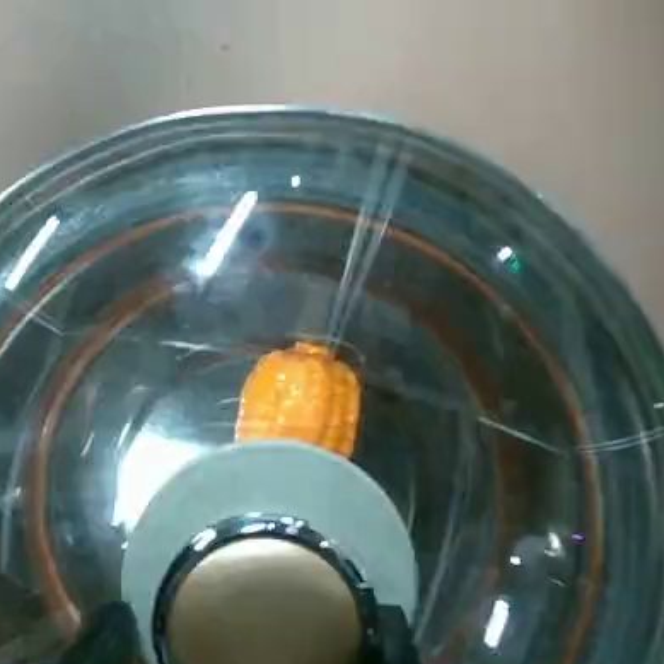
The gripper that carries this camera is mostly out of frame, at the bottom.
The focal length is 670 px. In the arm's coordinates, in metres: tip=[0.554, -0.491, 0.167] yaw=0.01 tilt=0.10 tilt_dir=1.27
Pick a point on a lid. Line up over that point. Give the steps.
Lid: pixel (256, 362)
Spot straight below the gripper: (252, 633)
Error right in the image: about 0.000 m
Error up in the image: about 0.066 m
Image right, in the arm's axes = (cos(yaw), sin(yaw)) = (cos(0.01), sin(0.01)) = (1.000, 0.010)
Image up, in the arm's axes = (-sin(yaw), cos(yaw)) = (-0.010, 1.000)
Move = error right * image right + error up * image up = 0.000 * (1.000, 0.010) + 0.066 * (-0.010, 1.000) = (-0.001, 0.066) m
Target = tip + move = (0.554, -0.491) + (-0.001, 0.066) = (0.553, -0.425) m
Distance to move = sqrt((-0.001)^2 + 0.066^2) = 0.066 m
Already lined up (within 0.02 m)? 0.066 >= 0.02, so no
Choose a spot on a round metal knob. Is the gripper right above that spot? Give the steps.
Round metal knob: pixel (263, 618)
Spot straight below the gripper: (252, 633)
Error right in the image: about 0.003 m
Error up in the image: about 0.011 m
Image right, in the arm's axes = (cos(yaw), sin(yaw)) = (cos(0.01), sin(0.01)) = (1.000, 0.010)
Image up, in the arm's axes = (-sin(yaw), cos(yaw)) = (-0.010, 1.000)
Move = error right * image right + error up * image up = 0.003 * (1.000, 0.010) + 0.011 * (-0.010, 1.000) = (0.003, 0.011) m
Target = tip + move = (0.554, -0.491) + (0.003, 0.011) = (0.557, -0.480) m
Distance to move = sqrt(0.003^2 + 0.011^2) = 0.011 m
Lined up (within 0.02 m)? 0.011 < 0.02, so yes
